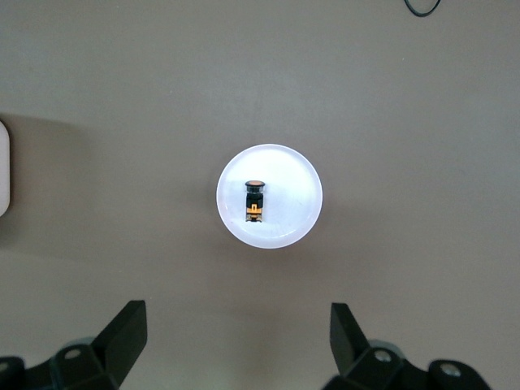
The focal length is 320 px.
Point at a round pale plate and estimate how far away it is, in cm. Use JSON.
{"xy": [293, 195], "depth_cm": 56.6}
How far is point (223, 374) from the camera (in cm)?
63.3
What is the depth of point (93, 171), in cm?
57.4
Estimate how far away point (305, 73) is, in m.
0.532
